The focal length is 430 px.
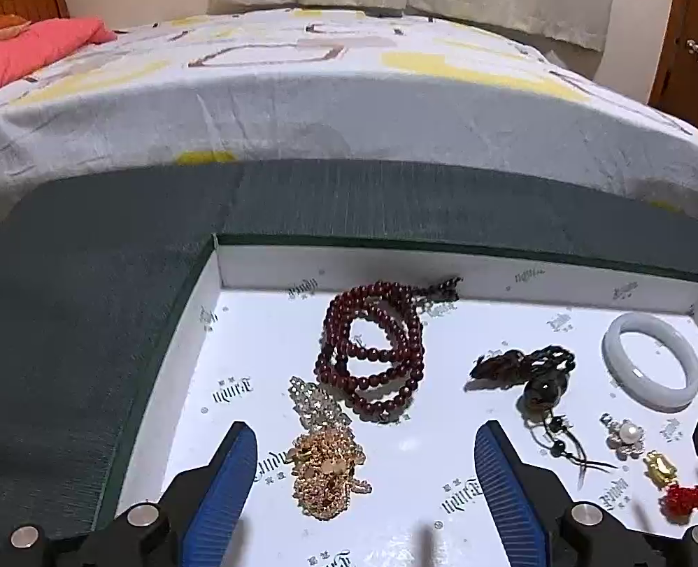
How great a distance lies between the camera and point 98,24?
1.100 metres

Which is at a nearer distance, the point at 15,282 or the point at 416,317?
the point at 416,317

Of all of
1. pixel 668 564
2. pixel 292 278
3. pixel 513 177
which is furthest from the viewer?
pixel 513 177

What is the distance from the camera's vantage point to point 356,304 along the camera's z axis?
0.721ft

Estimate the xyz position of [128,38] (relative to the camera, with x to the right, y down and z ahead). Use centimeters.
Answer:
(-68.8, -77.8, 106.1)

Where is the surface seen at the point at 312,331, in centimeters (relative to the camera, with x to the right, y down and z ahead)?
(-1.8, 2.4, 21.5)

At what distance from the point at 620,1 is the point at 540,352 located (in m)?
2.070

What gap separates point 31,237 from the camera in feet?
1.021

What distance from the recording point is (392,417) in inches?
6.97

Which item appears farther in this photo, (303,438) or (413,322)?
(413,322)

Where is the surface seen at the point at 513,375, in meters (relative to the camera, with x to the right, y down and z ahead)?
(0.076, 0.041, 0.186)

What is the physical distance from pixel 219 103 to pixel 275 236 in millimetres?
291

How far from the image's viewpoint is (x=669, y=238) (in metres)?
0.358

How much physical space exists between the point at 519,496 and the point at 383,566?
0.245ft

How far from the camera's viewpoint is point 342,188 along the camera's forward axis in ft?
1.240

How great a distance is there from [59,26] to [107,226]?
1283mm

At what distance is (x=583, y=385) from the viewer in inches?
7.55

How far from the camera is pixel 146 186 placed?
0.392 meters

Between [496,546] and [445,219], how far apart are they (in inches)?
10.31

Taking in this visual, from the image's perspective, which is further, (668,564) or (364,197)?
(364,197)

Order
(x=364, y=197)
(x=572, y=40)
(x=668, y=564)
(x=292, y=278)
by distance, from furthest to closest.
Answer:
(x=572, y=40), (x=364, y=197), (x=292, y=278), (x=668, y=564)

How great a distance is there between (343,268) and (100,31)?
4.956 ft

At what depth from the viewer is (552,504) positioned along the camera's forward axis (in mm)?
74
